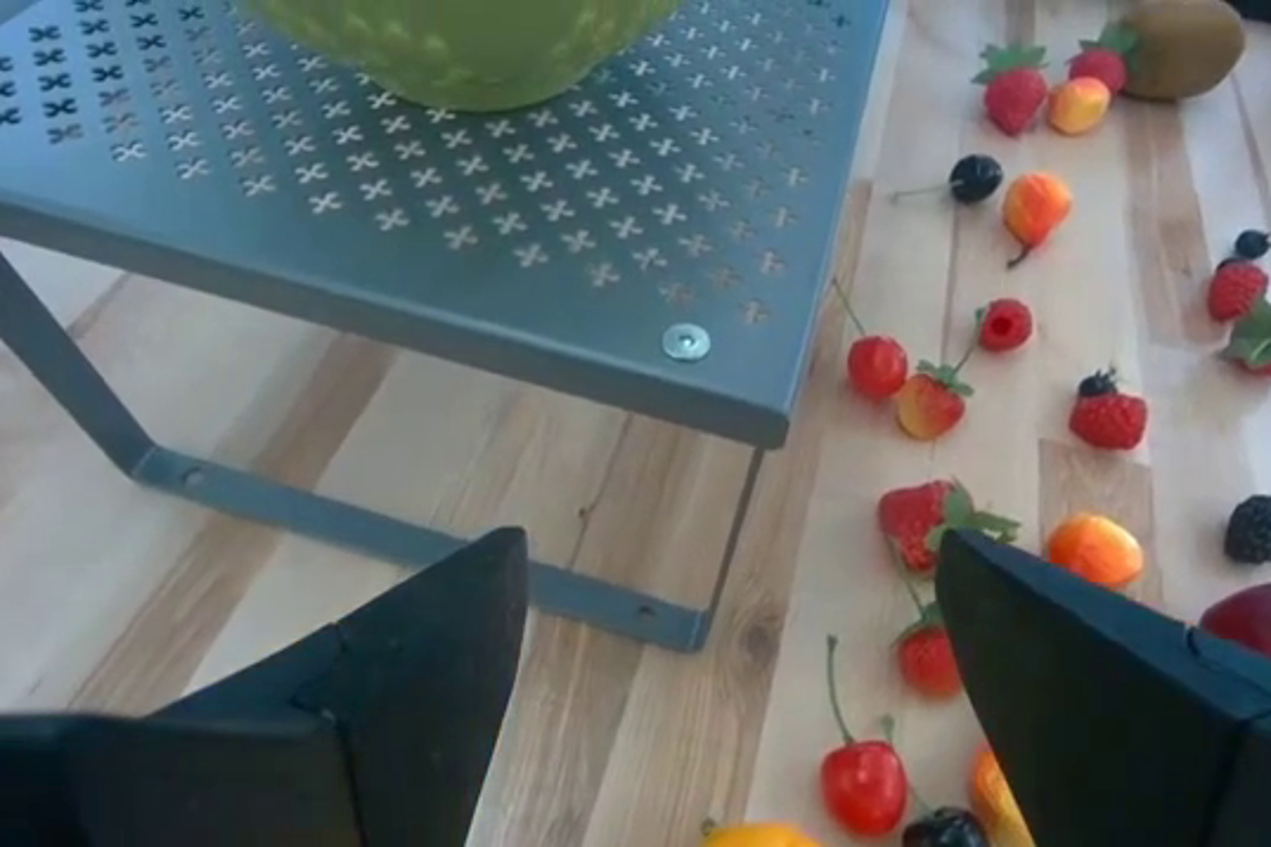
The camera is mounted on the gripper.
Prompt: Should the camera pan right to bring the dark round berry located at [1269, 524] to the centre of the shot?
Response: yes

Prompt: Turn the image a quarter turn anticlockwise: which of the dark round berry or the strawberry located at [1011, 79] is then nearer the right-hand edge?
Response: the dark round berry

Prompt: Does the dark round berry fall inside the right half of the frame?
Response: yes

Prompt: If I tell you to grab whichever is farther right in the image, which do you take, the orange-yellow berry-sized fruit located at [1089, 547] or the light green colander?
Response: the orange-yellow berry-sized fruit

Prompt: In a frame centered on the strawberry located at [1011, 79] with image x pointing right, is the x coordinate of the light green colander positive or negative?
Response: negative

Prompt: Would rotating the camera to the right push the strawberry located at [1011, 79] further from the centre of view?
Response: no

